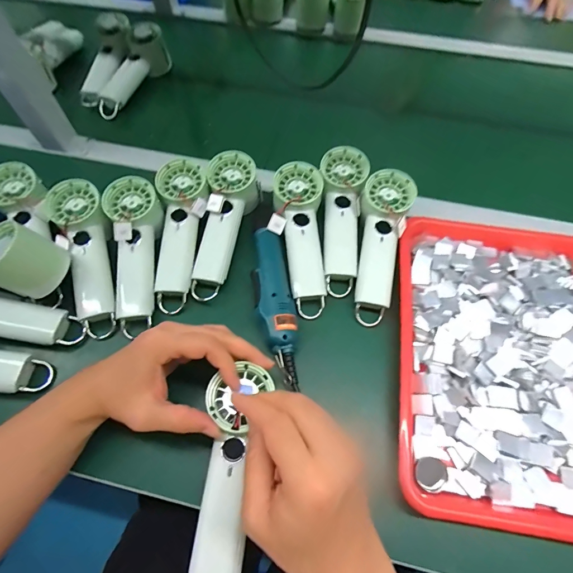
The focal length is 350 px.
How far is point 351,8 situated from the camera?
69.8 centimetres

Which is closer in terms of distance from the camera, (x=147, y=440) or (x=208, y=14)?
(x=147, y=440)

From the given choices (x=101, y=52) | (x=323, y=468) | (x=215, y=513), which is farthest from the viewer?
(x=101, y=52)

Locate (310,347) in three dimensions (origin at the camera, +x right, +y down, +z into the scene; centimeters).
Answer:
(2.9, 7.2, 40.9)

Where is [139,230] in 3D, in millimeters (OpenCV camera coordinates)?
(-180, -68, 423)

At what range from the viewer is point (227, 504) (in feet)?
0.96

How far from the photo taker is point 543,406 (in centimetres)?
35.9

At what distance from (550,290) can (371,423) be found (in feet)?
0.91

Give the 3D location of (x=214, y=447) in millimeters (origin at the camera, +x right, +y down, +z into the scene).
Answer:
(-65, 145, 311)

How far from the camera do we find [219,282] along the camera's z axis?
418mm

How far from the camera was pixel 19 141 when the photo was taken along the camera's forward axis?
25.64 inches

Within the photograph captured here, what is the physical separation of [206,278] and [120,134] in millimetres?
425

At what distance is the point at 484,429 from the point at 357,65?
2.960ft

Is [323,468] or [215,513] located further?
[215,513]

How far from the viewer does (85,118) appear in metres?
0.57

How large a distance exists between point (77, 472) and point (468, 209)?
1.933ft

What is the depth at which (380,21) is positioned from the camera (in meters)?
0.85

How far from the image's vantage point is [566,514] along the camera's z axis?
0.32 m

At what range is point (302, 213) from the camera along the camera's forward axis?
0.44m

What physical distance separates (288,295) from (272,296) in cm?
2.0

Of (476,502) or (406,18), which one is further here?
(406,18)

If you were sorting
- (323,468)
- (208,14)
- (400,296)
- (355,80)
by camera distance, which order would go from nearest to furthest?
(323,468)
(400,296)
(208,14)
(355,80)

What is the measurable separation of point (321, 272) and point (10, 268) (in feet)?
1.15
